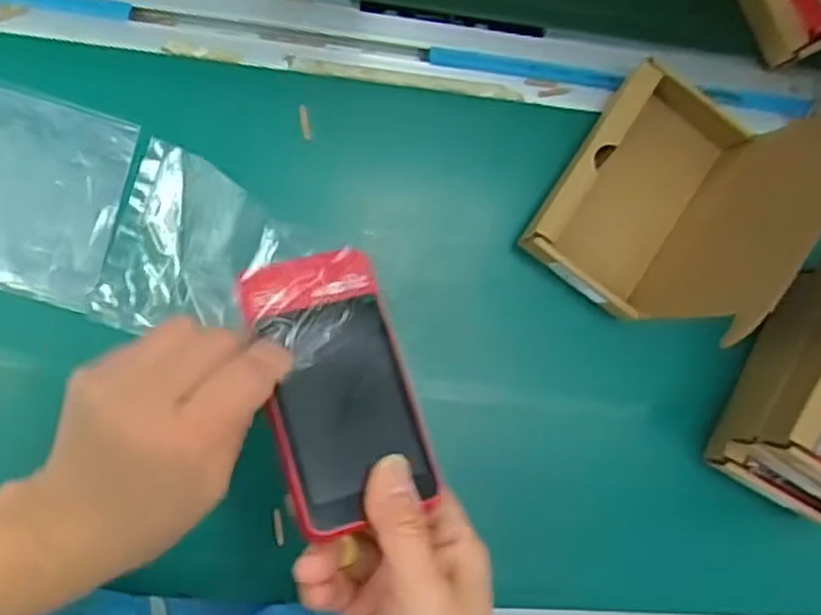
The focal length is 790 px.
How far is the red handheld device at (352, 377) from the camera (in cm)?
33.4
